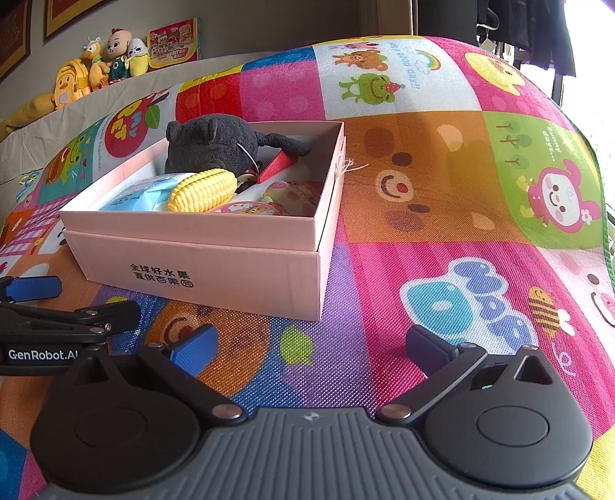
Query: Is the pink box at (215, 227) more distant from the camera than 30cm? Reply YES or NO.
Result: NO.
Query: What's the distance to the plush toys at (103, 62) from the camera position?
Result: It's 85.8cm away.
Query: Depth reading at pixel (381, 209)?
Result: About 27.5cm.
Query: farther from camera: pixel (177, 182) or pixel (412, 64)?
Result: Pixel (412, 64) is deeper.
